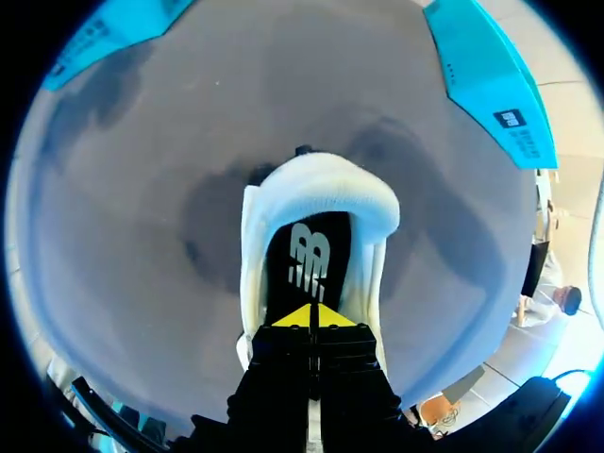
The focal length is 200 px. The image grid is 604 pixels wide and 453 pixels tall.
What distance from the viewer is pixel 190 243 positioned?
5.88 inches

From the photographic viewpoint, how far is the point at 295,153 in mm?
162

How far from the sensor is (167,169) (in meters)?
0.13

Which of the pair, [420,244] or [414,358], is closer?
[420,244]

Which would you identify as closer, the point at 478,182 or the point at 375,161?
the point at 375,161

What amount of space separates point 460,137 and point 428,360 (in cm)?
38.9

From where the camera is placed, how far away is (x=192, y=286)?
0.15 meters

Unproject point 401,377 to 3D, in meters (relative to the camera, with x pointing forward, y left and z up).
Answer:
(0.256, -0.151, -0.254)

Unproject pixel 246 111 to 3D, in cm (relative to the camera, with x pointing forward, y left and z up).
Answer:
(14.4, 6.0, 10.6)

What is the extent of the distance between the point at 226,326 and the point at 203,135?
0.18 meters

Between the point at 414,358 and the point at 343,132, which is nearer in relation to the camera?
the point at 343,132

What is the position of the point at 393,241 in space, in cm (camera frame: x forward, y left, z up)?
(20.0, -8.3, -0.9)

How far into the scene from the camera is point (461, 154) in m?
0.22

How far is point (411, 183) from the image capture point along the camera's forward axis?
0.20 meters

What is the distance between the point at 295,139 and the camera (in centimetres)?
16.0

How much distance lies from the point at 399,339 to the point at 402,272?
0.11 m

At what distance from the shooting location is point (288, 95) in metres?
0.15

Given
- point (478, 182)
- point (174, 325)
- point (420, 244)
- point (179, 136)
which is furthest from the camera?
point (478, 182)

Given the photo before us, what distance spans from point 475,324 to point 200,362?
0.52 m

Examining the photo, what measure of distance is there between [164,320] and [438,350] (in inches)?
16.98

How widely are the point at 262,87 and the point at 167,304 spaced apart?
229 mm

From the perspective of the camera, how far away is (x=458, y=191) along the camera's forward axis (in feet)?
0.72

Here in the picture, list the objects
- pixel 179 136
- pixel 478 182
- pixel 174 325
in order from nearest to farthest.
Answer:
pixel 179 136, pixel 174 325, pixel 478 182
